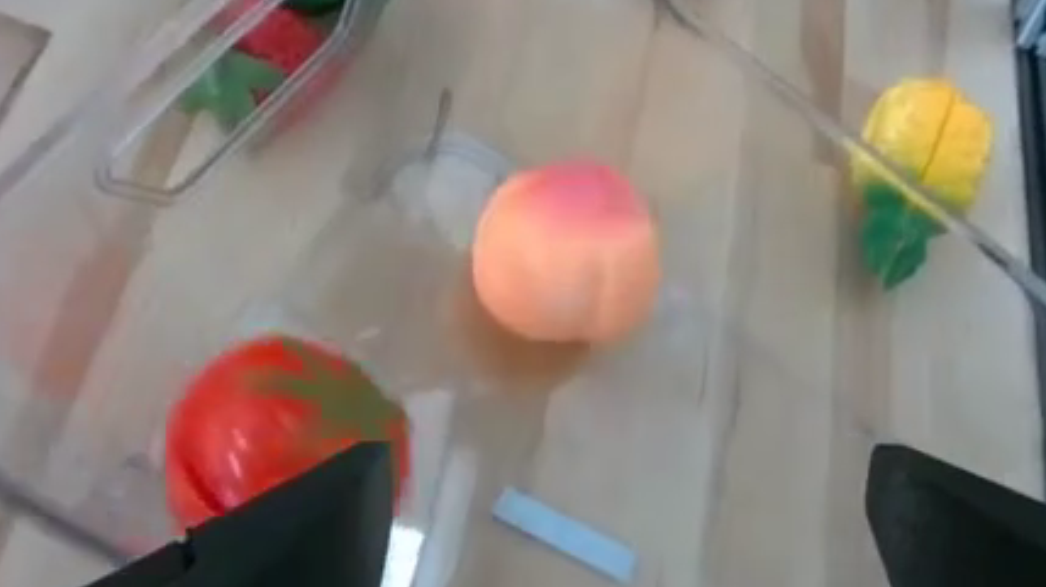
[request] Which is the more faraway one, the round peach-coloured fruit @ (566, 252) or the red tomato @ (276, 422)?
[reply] round peach-coloured fruit
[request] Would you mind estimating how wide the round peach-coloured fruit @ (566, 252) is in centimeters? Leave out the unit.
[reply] 5.2
